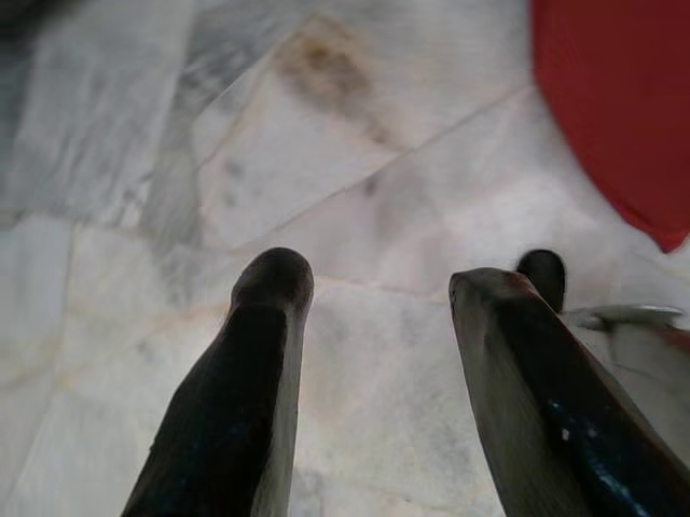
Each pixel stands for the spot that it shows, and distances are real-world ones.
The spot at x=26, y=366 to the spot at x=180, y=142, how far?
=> 0.516 m
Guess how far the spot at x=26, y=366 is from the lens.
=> 0.800 m
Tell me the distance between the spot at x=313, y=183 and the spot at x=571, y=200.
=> 0.358 m
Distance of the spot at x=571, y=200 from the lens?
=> 0.577 m
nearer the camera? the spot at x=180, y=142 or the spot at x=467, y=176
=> the spot at x=467, y=176
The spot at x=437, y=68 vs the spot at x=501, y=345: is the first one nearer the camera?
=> no
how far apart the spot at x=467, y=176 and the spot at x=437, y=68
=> 0.157 m
